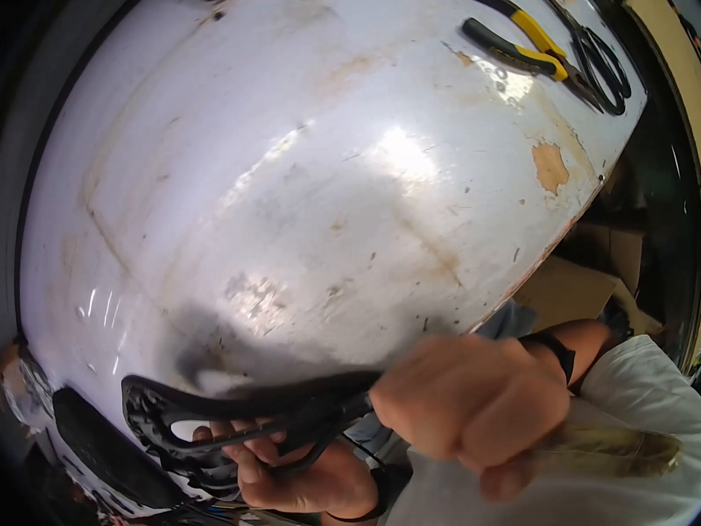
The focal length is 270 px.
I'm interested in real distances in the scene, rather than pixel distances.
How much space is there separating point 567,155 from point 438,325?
0.18 m

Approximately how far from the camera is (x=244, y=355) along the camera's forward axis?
0.618 ft

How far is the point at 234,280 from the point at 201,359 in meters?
0.08

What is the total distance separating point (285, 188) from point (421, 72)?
118mm

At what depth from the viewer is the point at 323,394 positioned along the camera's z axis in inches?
6.87

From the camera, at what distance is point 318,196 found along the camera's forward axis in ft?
0.53

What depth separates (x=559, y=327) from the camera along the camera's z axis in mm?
217

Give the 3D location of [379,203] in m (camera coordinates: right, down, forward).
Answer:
(0.018, -0.037, 0.164)

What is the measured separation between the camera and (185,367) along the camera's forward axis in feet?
0.62

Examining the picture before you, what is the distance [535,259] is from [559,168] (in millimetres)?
78

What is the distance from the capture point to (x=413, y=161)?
0.519ft

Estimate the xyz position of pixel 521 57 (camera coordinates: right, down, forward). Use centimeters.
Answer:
(12.1, -15.2, 12.5)

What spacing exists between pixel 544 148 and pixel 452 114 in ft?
0.27

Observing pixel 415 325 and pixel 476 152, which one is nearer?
pixel 476 152

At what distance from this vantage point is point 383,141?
155 millimetres

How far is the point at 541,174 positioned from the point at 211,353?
0.29 meters

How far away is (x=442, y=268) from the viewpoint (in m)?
0.17

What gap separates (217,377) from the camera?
193 millimetres

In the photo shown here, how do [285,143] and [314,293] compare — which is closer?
[285,143]

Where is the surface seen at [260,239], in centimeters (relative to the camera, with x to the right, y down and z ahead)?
(-5.8, -1.5, 16.7)
